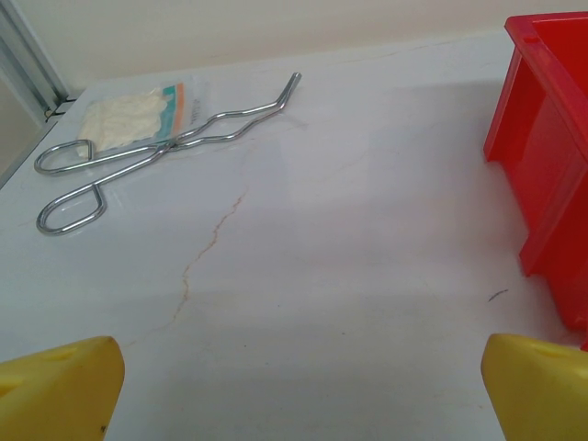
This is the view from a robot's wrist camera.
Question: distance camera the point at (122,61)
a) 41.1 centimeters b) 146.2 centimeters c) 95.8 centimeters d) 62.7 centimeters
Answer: a) 41.1 centimeters

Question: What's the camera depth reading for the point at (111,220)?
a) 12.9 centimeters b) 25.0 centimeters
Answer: b) 25.0 centimeters

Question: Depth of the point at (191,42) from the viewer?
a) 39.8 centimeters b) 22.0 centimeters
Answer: a) 39.8 centimeters

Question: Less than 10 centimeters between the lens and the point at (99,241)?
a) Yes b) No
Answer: b) No

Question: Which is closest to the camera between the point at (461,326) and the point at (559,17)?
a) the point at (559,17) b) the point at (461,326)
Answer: b) the point at (461,326)

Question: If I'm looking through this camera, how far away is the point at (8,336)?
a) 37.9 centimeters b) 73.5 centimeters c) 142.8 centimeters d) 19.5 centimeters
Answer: d) 19.5 centimeters

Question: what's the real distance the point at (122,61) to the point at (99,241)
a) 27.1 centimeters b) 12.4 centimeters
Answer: a) 27.1 centimeters

